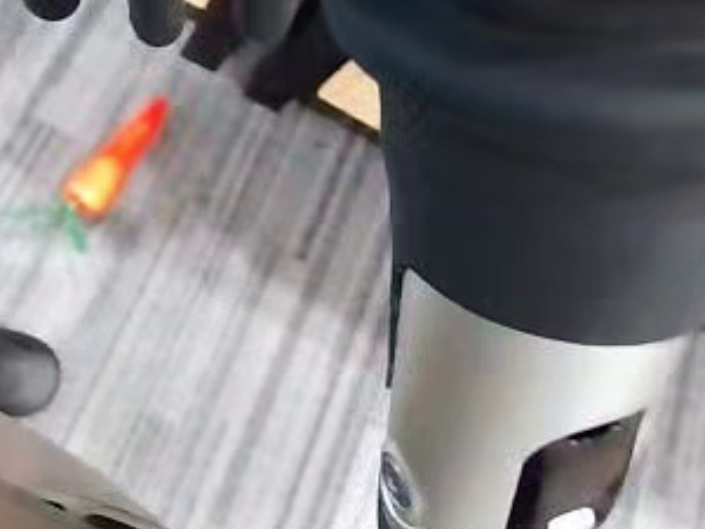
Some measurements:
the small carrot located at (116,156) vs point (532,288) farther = the small carrot located at (116,156)
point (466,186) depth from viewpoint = 83 mm
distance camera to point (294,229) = 706 mm
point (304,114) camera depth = 735 mm
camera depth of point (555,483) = 128 mm
